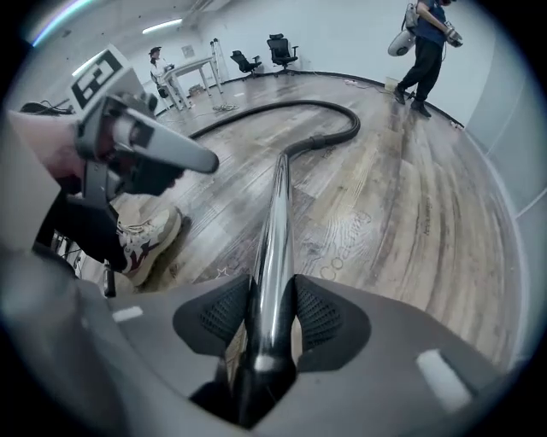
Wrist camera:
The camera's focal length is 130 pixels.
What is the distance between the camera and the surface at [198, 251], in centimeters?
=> Estimated at 30.6 cm.
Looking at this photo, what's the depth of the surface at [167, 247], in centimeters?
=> Depth: 31.2 cm.
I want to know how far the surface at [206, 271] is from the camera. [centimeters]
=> Roughly 27.7 cm from the viewpoint.
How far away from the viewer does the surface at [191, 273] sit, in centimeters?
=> Its depth is about 27.7 cm.
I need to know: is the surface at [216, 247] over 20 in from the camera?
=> No
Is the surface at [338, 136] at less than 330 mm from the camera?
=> No
